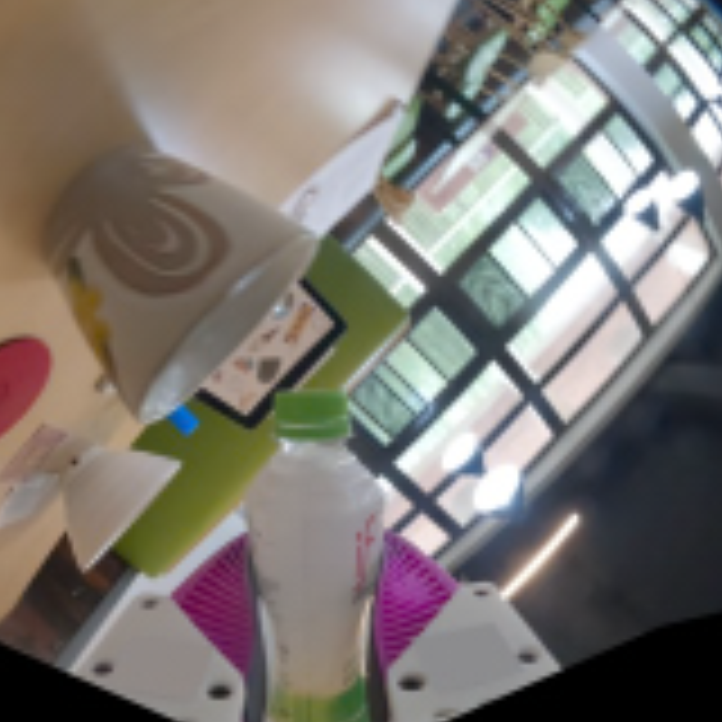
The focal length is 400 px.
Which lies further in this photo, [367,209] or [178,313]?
[367,209]

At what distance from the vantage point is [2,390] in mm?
146

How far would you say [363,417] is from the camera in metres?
3.04

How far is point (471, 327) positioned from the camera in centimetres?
299.4

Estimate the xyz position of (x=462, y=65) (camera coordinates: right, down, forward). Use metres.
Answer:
(0.615, -1.612, 1.636)

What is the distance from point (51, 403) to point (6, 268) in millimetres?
159

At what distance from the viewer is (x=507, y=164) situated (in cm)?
281.1

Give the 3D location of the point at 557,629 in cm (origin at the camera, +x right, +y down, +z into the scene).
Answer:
(160.7, 200.0, 220.0)

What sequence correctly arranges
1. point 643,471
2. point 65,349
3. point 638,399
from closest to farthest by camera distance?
point 65,349 → point 643,471 → point 638,399

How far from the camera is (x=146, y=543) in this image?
109.9 cm

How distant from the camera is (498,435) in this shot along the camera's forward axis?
10.213ft

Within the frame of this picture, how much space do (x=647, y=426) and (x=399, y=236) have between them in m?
2.55

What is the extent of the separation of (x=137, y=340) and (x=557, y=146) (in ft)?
12.02

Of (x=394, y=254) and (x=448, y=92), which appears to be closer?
(x=448, y=92)

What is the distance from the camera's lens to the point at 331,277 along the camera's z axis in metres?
1.18

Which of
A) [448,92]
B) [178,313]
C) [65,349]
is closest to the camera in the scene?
[178,313]

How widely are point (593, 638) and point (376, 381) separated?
2.83 meters

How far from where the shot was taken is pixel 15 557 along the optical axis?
0.32 m

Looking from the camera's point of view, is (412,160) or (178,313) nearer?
(178,313)

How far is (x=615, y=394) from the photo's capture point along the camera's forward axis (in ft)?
9.61

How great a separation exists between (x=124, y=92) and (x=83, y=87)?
0.02 meters

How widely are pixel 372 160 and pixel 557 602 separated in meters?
3.15

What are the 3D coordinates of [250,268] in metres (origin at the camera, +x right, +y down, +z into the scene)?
(-0.032, -0.027, 0.110)
